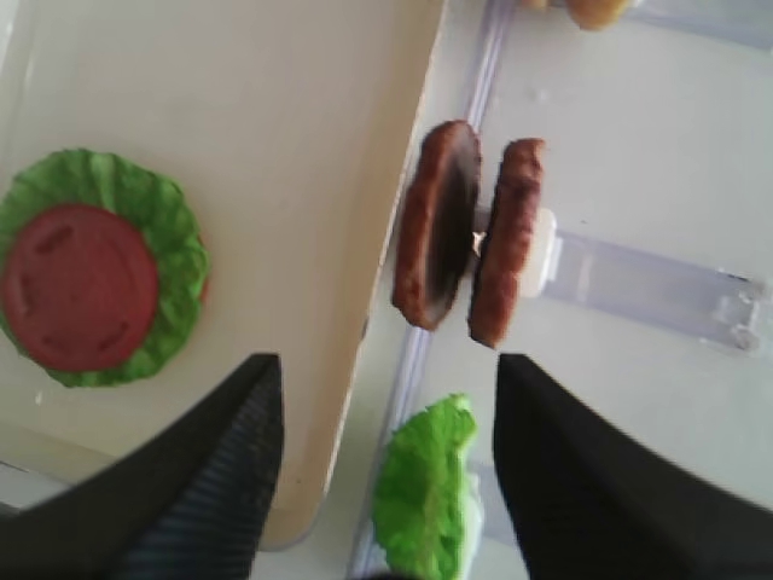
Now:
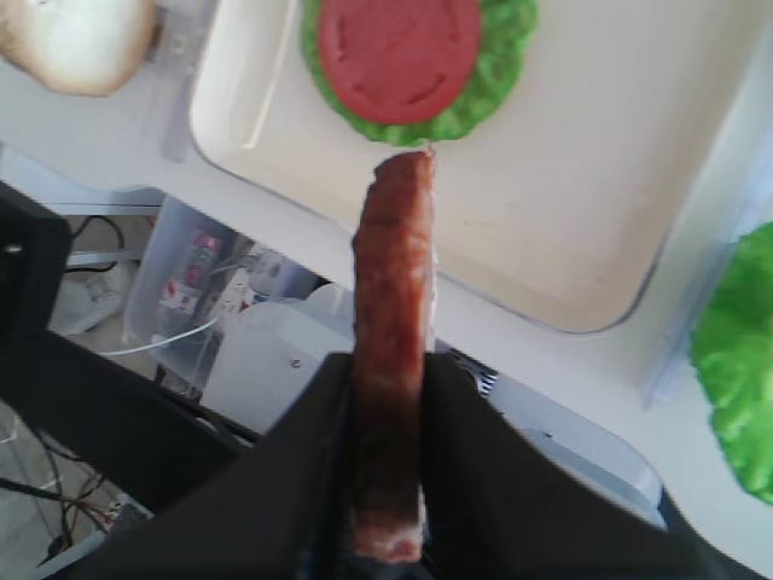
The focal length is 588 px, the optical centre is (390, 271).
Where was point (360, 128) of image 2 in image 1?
[55, 376]
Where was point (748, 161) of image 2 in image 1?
[396, 363]
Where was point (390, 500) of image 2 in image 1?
moved
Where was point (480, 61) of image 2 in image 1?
[162, 303]
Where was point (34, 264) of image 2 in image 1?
out of view
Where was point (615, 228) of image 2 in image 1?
[307, 430]
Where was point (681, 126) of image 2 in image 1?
[342, 339]
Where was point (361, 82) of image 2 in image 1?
[50, 334]
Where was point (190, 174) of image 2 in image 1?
out of view
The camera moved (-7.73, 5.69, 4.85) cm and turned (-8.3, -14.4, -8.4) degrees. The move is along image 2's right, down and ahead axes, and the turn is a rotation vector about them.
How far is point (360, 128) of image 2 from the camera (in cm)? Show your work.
Match in image 1: (55, 376)
Lens distortion: small
With the camera's turn undone = (55, 376) rotated by (8.3, 14.4, 8.4) degrees = (227, 249)
Disparity in x = 227 - 360 = -133 px
Pixels from centre = 227 - 390 = -163 px
Depth = (focal length × move right - pixels from centre × move ahead) / disparity = (588 × (-7.73) - (-163) × 4.85) / (-133) = (-4545.24 - (-790.55)) / (-133) = -3754.69 / (-133) = 28.2 cm
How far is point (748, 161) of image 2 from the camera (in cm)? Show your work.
Match in image 1: (396, 363)
Lens distortion: small
With the camera's turn undone = (396, 363) rotated by (8.3, 14.4, 8.4) degrees = (538, 289)
Disparity in x = 538 - 748 = -210 px
Pixels from centre = 538 - 390 = 148 px
Depth = (focal length × move right - pixels from centre × move ahead) / disparity = (588 × (-7.73) - 148 × 4.85) / (-210) = (-4545.24 - 717.8) / (-210) = -5263.04 / (-210) = 25.1 cm
